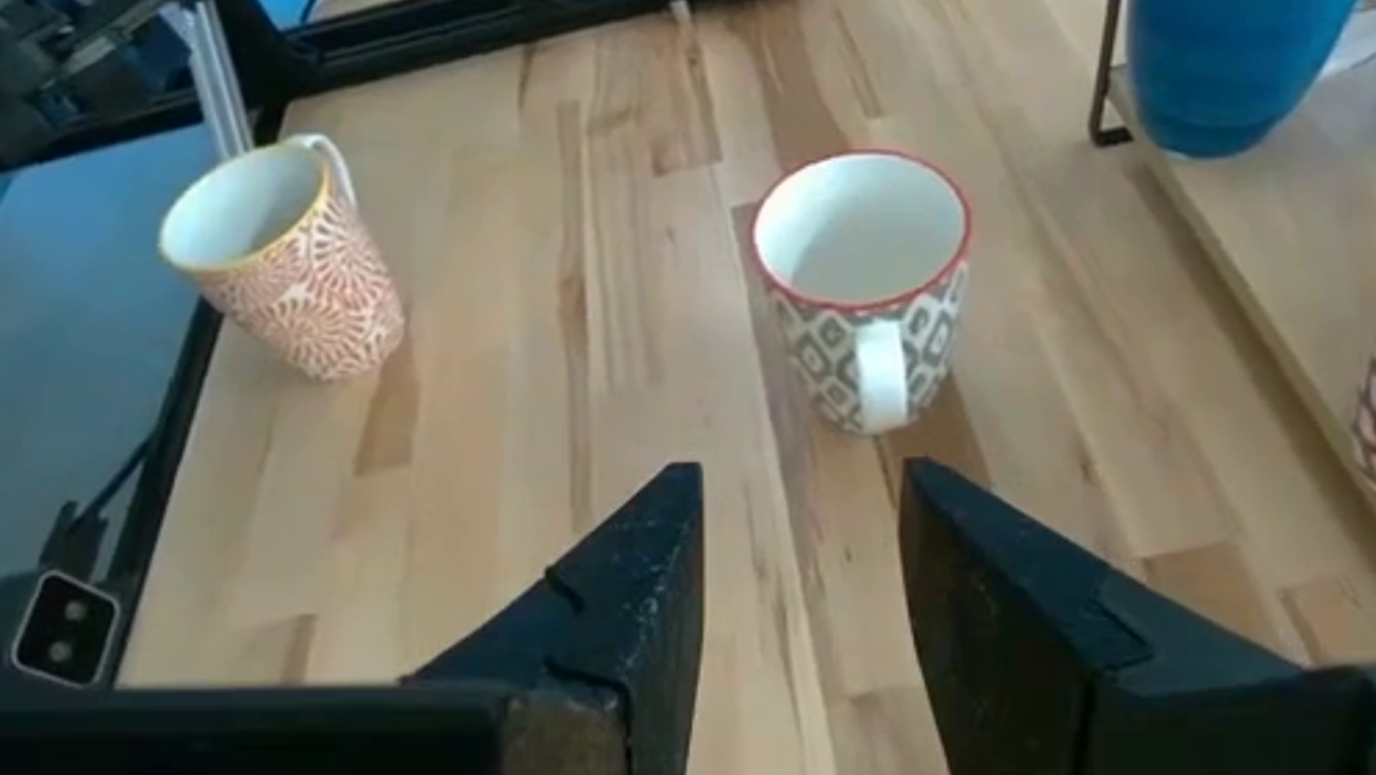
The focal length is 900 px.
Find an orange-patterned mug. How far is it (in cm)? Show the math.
Position in the image: (300, 247)
Edge pixels: (233, 158), (322, 379)
Size in the image = √((322 - 233)² + (379 - 158)²) = 238 px
Real size ≈ 12.1 cm
Depth = focal length · real size / size in the image = 900 · 12.1 / 238 = 45.8 cm
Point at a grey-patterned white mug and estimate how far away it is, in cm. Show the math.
Position in the image: (859, 222)
Edge pixels: (837, 155), (919, 411)
Size in the image = √((919 - 837)² + (411 - 155)²) = 269 px
Real size ≈ 11.4 cm
Depth = focal length · real size / size in the image = 900 · 11.4 / 269 = 38.1 cm
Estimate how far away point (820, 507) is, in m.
0.394
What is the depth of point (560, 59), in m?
0.643
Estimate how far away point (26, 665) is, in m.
0.364
